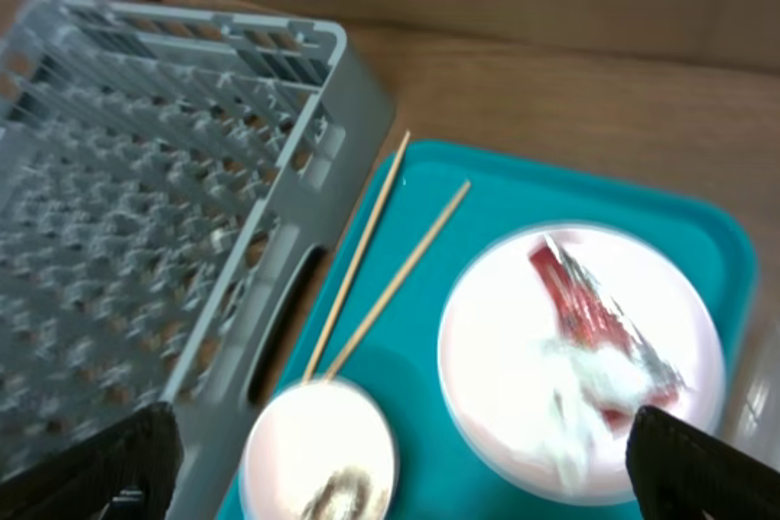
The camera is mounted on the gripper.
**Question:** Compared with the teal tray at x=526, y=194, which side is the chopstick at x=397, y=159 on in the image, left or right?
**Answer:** left

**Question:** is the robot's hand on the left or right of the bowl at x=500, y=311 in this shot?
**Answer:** left

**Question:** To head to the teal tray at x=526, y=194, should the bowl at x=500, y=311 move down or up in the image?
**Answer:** up

